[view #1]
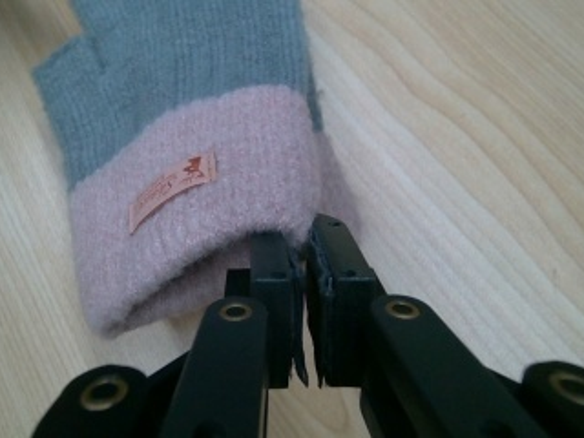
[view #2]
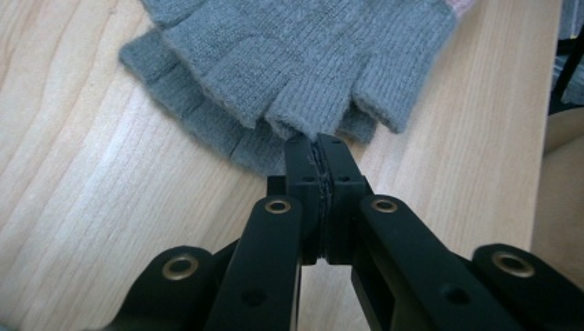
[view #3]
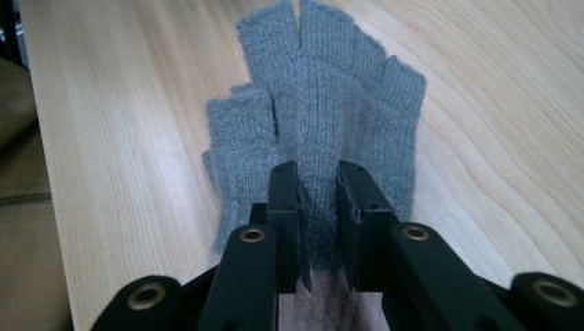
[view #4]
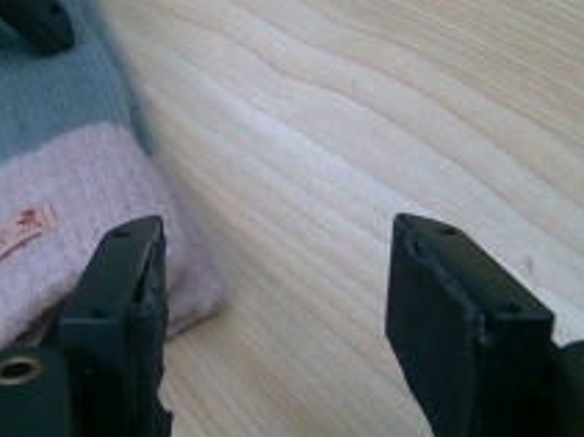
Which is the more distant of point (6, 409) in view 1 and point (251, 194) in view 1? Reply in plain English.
Point (6, 409) in view 1, by depth.
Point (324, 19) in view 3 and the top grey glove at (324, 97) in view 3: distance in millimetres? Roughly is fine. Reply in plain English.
About 43 millimetres apart.
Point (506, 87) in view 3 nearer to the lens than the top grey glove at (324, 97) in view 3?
No
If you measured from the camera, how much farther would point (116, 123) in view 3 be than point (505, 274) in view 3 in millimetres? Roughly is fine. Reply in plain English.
Approximately 39 millimetres.
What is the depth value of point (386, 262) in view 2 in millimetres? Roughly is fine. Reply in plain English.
Close to 61 millimetres.
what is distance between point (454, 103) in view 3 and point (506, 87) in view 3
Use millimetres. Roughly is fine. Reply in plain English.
37 millimetres or so.
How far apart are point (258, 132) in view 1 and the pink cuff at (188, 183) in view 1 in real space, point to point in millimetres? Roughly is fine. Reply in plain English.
~25 millimetres
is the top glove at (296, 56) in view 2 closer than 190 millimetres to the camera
Yes
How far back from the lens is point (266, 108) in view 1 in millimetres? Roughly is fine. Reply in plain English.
I'd estimate 120 millimetres.
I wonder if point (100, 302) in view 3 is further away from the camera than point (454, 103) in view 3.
No
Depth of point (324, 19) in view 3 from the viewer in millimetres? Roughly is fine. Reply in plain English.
Close to 129 millimetres.
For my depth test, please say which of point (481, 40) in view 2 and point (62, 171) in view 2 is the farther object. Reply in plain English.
Point (481, 40) in view 2 lies farther out.
